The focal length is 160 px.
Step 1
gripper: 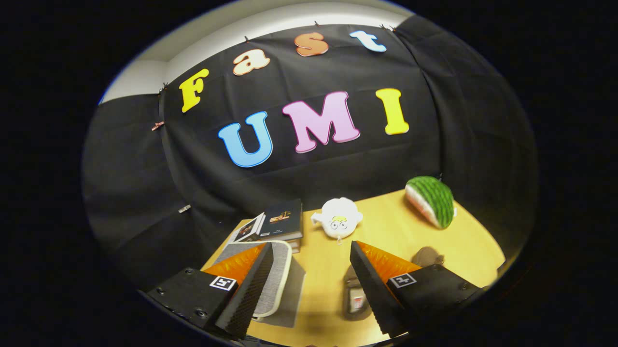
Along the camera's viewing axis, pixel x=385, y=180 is 912 millimetres out.
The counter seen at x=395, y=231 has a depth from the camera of 506 millimetres.
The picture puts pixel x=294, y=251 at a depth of 544 millimetres.
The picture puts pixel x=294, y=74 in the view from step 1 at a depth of 695 millimetres.
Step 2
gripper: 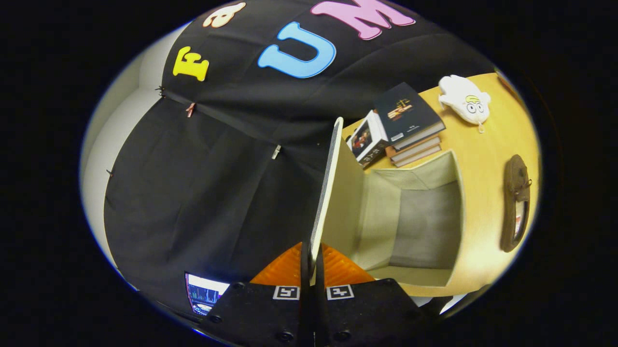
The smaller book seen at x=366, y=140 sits 531 millimetres from the camera.
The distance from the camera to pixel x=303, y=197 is 1085 millimetres.
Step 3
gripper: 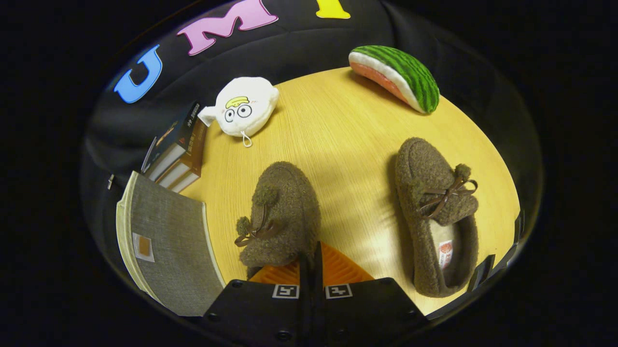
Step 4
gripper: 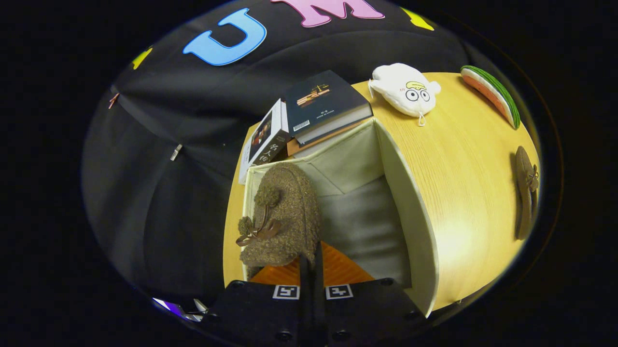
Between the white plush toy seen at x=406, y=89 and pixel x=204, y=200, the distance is 1055 millimetres.
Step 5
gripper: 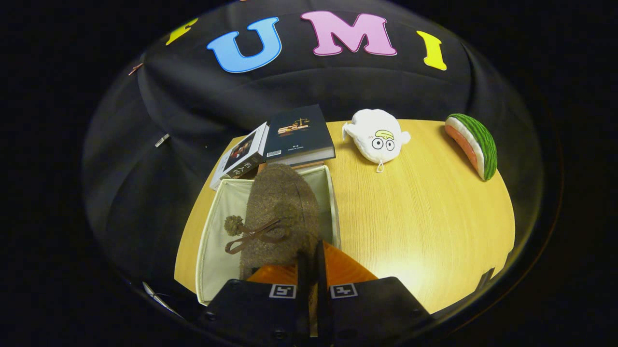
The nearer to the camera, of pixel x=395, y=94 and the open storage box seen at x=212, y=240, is the open storage box seen at x=212, y=240.
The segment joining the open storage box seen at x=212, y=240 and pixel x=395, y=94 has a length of 882 millimetres.
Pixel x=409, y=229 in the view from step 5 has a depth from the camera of 295 millimetres.
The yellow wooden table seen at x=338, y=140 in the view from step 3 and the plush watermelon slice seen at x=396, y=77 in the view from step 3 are 197 millimetres apart.
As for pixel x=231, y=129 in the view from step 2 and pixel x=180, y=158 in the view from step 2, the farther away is pixel x=231, y=129 in the view from step 2.
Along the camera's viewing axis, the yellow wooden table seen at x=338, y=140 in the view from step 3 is 277 millimetres out.
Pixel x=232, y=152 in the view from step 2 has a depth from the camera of 898 millimetres.
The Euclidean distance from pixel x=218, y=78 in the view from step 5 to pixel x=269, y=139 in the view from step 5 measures 507 millimetres.
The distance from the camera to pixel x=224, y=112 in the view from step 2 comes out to 818 millimetres.
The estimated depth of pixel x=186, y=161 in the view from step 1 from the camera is 845 millimetres.
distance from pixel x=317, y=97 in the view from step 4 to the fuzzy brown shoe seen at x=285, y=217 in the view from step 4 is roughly 324 millimetres
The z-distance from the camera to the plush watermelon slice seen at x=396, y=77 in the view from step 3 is 211 millimetres.
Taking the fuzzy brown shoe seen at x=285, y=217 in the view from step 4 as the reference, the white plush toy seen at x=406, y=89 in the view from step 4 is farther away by 121 millimetres.
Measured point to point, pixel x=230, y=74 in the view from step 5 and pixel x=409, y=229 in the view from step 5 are 903 millimetres apart.
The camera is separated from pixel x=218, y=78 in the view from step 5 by 471 millimetres.
